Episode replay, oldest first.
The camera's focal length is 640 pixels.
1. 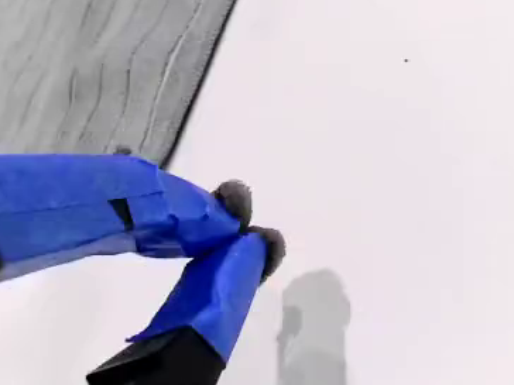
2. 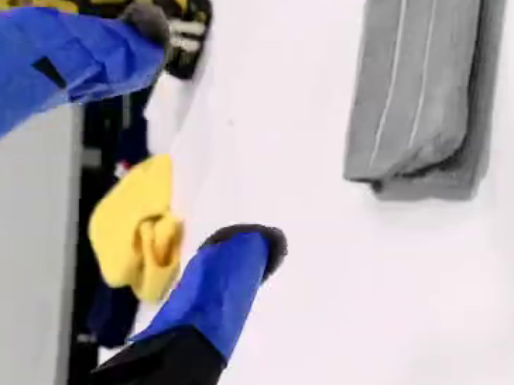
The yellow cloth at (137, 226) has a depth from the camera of 0.990 m.
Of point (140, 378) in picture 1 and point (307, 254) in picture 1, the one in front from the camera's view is point (140, 378) in picture 1.
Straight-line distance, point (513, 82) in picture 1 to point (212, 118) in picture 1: 0.112 m.
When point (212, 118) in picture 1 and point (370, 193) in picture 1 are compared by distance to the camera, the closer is point (370, 193) in picture 1.
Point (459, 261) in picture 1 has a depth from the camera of 0.139 m.
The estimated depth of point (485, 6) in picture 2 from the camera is 0.319 m.
